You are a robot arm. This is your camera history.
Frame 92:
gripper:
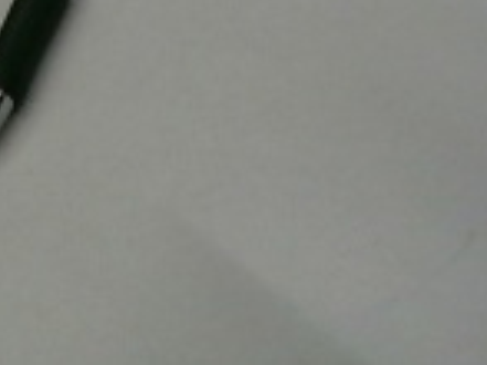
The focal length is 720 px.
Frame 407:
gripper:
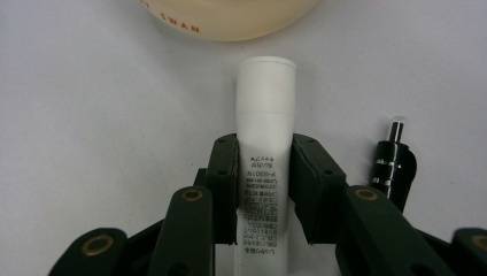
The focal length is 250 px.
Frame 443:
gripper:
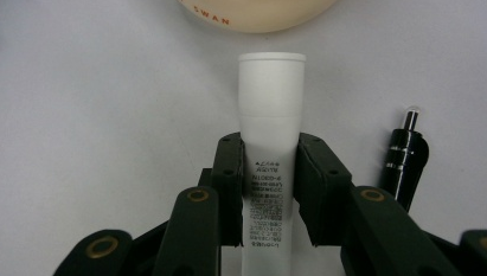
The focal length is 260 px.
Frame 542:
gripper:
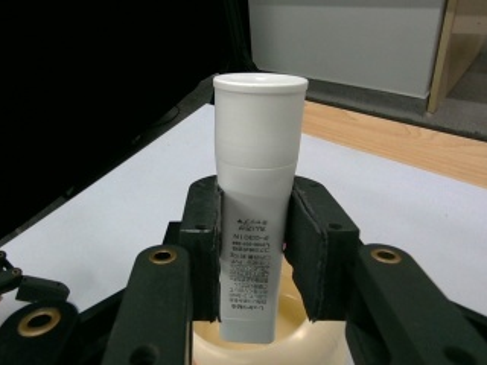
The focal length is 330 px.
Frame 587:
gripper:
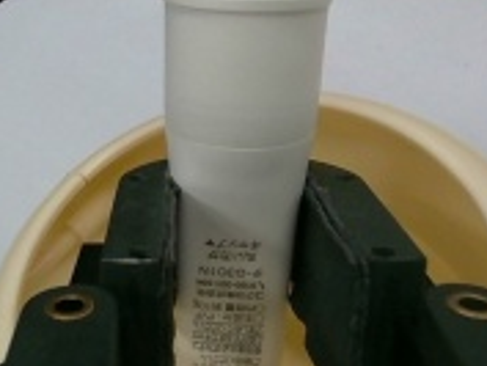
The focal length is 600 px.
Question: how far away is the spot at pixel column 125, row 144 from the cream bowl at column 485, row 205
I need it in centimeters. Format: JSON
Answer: {"result_cm": 6.3}

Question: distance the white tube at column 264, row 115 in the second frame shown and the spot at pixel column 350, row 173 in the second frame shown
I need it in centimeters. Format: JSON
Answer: {"result_cm": 5.6}

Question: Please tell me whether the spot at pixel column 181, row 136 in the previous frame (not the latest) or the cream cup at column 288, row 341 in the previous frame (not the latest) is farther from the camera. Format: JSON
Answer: {"result": "spot at pixel column 181, row 136 in the previous frame (not the latest)"}

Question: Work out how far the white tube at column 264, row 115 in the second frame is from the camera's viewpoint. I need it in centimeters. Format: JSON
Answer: {"result_cm": 7.7}

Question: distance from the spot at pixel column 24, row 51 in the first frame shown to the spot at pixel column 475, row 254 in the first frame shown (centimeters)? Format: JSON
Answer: {"result_cm": 11.2}

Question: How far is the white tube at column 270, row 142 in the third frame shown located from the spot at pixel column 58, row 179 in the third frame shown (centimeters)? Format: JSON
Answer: {"result_cm": 12.5}

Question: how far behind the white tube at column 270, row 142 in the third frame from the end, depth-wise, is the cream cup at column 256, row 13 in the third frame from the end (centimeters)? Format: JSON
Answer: {"result_cm": 2.4}

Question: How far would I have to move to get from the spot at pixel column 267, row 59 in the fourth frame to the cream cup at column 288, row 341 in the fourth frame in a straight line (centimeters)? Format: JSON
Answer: {"result_cm": 172.1}

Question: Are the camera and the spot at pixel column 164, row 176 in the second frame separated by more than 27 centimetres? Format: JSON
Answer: {"result": false}

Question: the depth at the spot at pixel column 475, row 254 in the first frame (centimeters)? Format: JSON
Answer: {"result_cm": 13.3}

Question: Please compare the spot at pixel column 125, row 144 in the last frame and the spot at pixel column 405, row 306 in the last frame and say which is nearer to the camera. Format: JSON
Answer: {"result": "spot at pixel column 405, row 306 in the last frame"}

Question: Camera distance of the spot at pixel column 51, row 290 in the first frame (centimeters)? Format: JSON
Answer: {"result_cm": 14.4}

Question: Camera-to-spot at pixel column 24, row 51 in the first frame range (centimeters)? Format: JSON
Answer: {"result_cm": 17.2}

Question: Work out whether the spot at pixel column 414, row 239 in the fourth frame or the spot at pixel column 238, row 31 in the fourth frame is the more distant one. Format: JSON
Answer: {"result": "spot at pixel column 238, row 31 in the fourth frame"}

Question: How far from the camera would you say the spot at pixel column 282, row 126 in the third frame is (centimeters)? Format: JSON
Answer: {"result_cm": 8.0}

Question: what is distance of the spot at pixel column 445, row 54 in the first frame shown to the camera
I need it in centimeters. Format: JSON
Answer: {"result_cm": 16.0}

